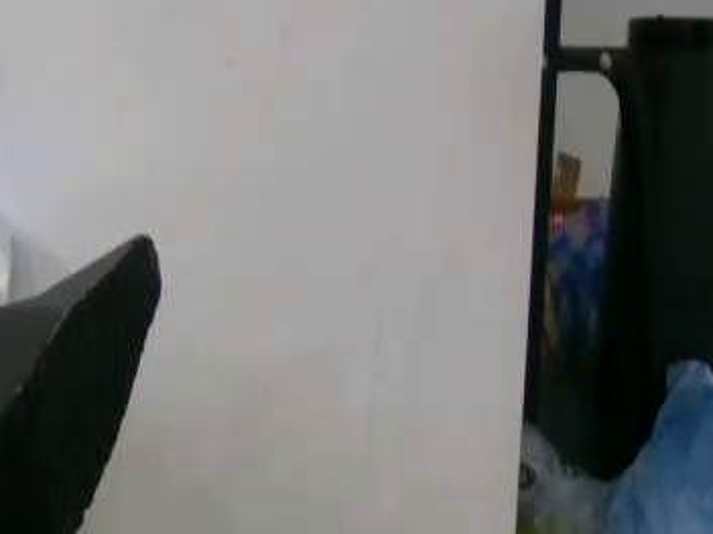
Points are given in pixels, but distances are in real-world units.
how far is it the spot at pixel (1, 153) to the spot at pixel (313, 453)
Answer in a sentence. -> The distance separating the spot at pixel (1, 153) and the spot at pixel (313, 453) is roughly 26.3 cm.
how far is it the spot at pixel (380, 132) to the spot at pixel (232, 431)
Answer in a sentence. -> The distance separating the spot at pixel (380, 132) and the spot at pixel (232, 431) is roughly 19.3 cm.
how far is it the spot at pixel (313, 43) to the spot at pixel (157, 470)
Answer in a sentence. -> The distance separating the spot at pixel (313, 43) and the spot at pixel (157, 470) is roughly 25.3 cm.
Where along the depth axis is the spot at pixel (380, 132), counting from the camera? Answer in a sentence. -> Along the camera's viewing axis, the spot at pixel (380, 132) is 45.9 cm out.
I want to know how far the spot at pixel (1, 153) is from the camera. Answer in a sentence. -> The spot at pixel (1, 153) sits 42.6 cm from the camera.
